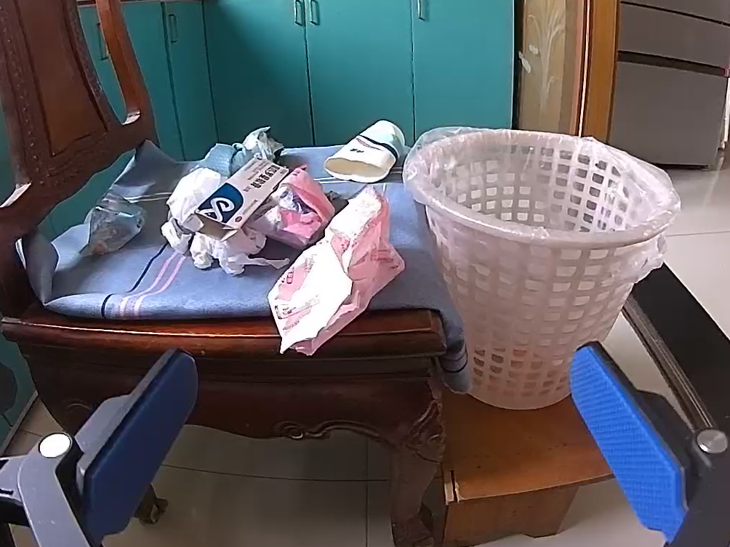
Prompt: Is less or more of the white lattice basket at 542,259 found on the photo's left half than on its right half?
Response: Less

Prompt: Would turning the camera to the left make the white lattice basket at 542,259 drift toward the edge of the frame?
Response: Yes

Prompt: Which border of the image, left or right, is nearer to the small carton at 241,194?
Response: Left

Prompt: Measured horizontally, which side edge of the photo is a shorter distance from the small carton at 241,194: right or left?
Response: Left

